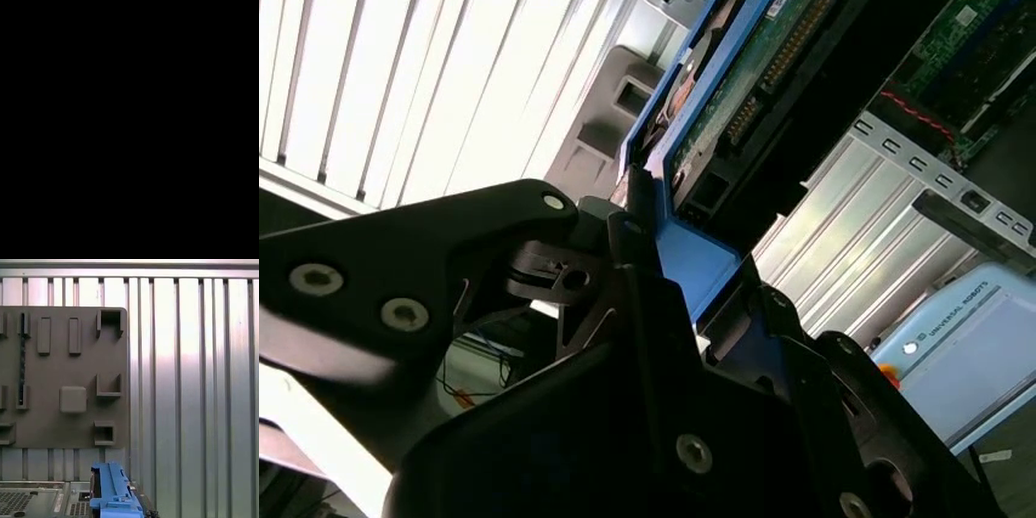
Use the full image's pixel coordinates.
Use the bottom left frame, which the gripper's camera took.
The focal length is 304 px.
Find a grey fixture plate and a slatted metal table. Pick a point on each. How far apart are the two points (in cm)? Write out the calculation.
Grey fixture plate: pixel (54, 364), depth ≈ 45.8 cm
Slatted metal table: pixel (218, 409), depth ≈ 47.4 cm
Difference across the image ≈ 26.4 cm
Depth difference = 47.4 - 45.8 = 1.6 cm
Straight-line distance = √(difference across the image² + depth difference²) = √(26.4² + 1.6²) = 26.4 cm
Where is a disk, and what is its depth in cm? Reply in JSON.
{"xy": [115, 504], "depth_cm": 13.6}
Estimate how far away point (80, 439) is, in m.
0.461
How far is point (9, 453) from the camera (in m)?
0.464
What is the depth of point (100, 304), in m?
0.475
